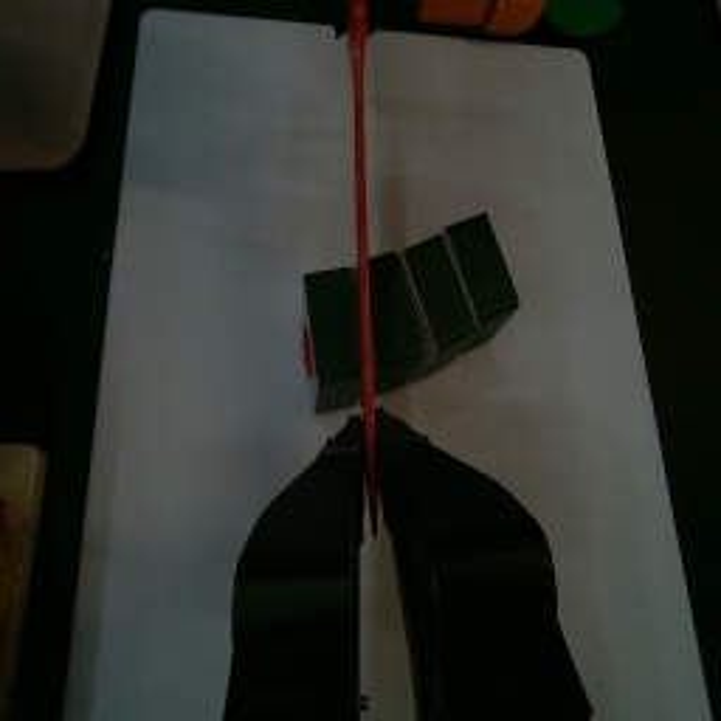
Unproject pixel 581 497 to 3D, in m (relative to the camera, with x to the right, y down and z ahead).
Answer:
(0.093, 0.043, 0.184)

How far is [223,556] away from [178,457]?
1.39 inches

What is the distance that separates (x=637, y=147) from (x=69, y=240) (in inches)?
11.68

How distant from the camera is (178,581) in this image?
0.535ft

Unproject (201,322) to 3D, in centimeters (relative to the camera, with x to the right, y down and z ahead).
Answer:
(-7.1, -1.3, 19.2)

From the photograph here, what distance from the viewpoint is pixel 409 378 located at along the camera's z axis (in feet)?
0.60

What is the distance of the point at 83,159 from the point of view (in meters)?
0.21

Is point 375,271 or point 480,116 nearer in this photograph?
point 375,271

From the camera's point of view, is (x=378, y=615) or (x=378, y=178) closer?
(x=378, y=615)

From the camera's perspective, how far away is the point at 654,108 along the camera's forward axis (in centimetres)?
25.1

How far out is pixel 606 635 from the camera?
0.556 ft

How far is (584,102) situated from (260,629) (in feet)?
0.89

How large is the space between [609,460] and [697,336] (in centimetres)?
7.2

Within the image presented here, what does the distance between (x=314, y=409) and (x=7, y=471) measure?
11.9cm

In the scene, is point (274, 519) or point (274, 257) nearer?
point (274, 519)

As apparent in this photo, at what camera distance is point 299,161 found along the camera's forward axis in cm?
21.9

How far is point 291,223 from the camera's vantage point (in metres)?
0.21

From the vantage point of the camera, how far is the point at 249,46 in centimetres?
23.7

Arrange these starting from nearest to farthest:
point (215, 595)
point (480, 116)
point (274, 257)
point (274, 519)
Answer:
point (274, 519)
point (215, 595)
point (274, 257)
point (480, 116)

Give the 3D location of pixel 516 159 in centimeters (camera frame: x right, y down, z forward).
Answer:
(8.3, -8.2, 23.1)

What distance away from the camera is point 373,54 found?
9.56 inches

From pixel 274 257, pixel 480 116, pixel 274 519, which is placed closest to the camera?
pixel 274 519

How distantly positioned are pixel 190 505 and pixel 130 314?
7.0 cm
